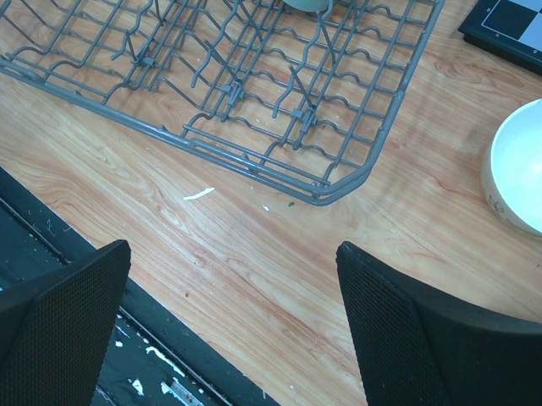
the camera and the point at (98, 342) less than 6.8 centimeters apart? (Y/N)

N.

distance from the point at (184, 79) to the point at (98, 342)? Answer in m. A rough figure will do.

0.35 meters.

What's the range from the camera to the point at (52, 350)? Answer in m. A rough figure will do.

0.09 meters.

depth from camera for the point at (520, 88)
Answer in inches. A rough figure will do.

14 inches.

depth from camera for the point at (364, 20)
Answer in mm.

399 millimeters.

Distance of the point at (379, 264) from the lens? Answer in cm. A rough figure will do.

12 centimeters.

